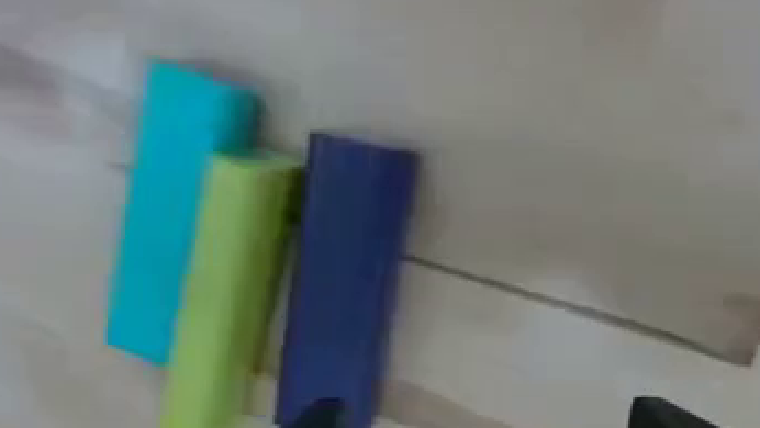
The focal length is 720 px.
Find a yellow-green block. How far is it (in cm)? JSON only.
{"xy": [238, 249], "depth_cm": 16.5}
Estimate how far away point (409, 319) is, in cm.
18.3
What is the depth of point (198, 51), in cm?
17.7
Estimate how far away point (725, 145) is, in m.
0.153
